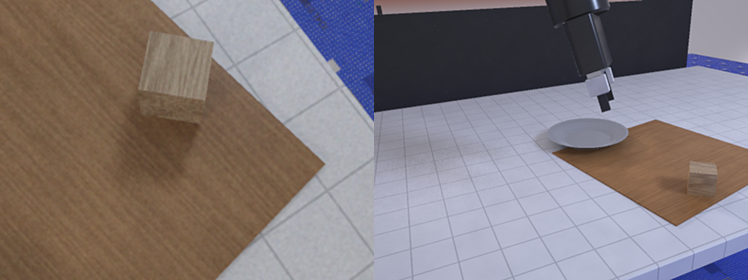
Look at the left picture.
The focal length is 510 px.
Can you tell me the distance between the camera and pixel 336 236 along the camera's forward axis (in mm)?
279

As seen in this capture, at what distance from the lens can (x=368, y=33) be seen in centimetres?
129.3

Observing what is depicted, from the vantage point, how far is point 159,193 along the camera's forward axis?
0.280 meters

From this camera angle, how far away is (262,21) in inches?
12.64

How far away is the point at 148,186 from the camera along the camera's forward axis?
28.1 cm

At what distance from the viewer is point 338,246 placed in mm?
277

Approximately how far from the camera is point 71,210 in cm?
27.5

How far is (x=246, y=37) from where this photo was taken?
0.317m

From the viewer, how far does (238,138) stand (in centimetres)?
29.2
